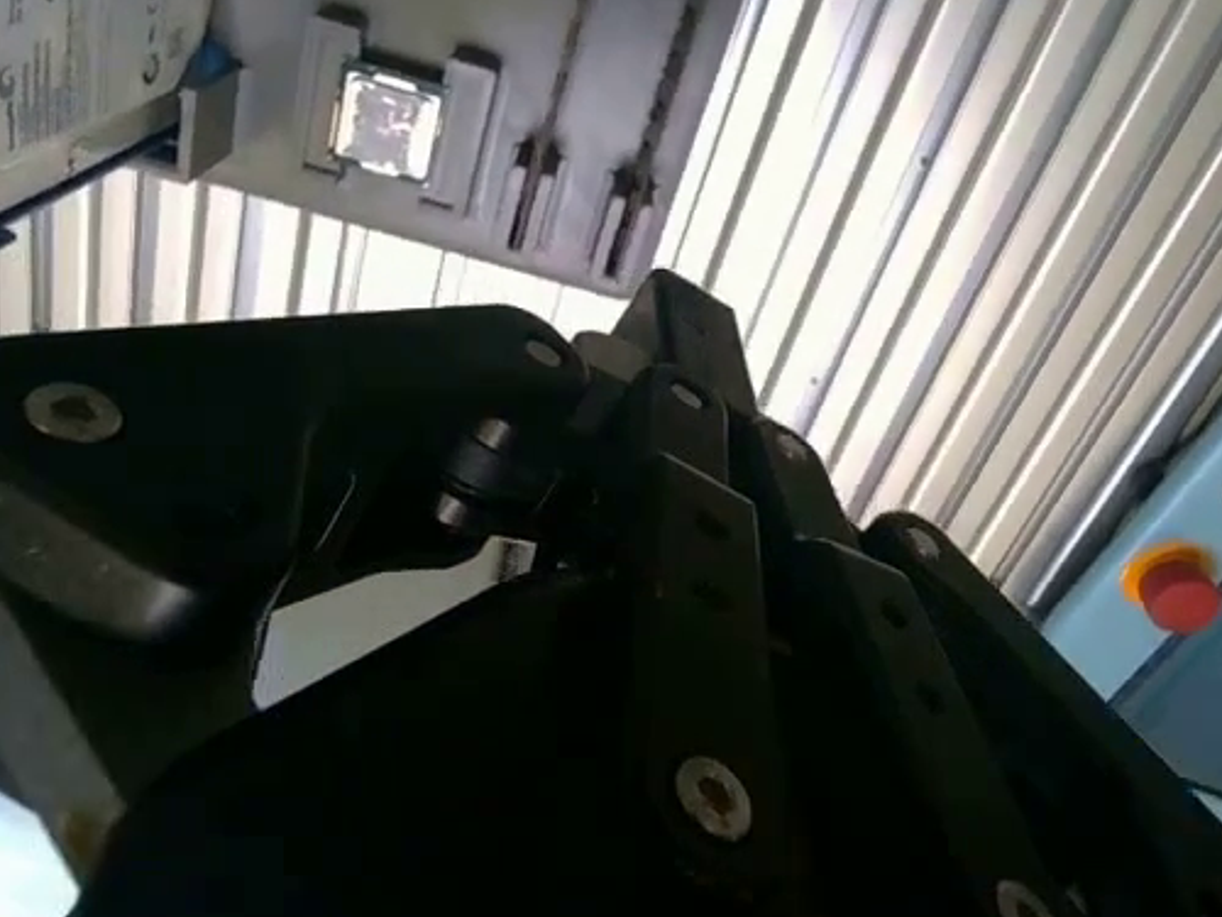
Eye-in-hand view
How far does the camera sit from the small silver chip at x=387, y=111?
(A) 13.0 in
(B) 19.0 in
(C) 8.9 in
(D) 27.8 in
A
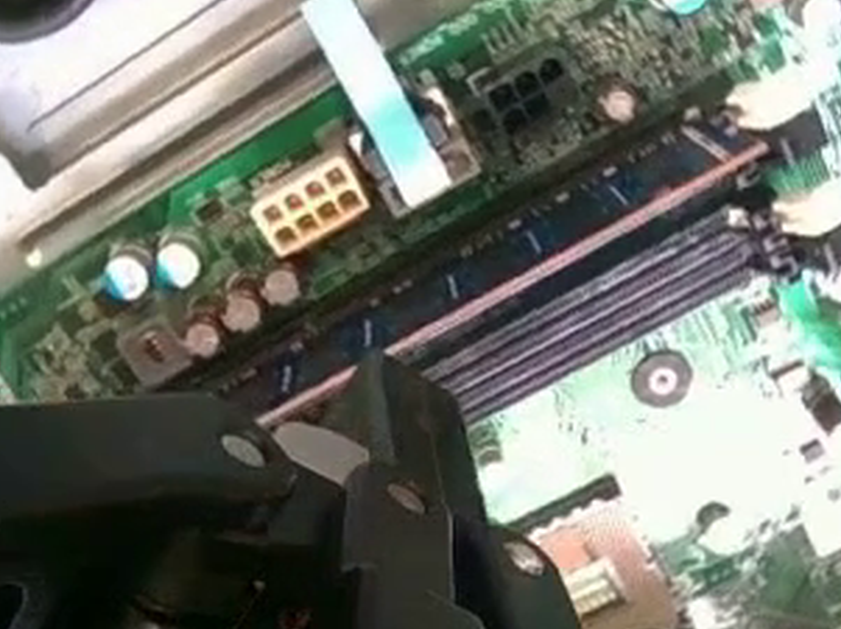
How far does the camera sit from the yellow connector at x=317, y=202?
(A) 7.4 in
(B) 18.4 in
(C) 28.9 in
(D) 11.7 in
A
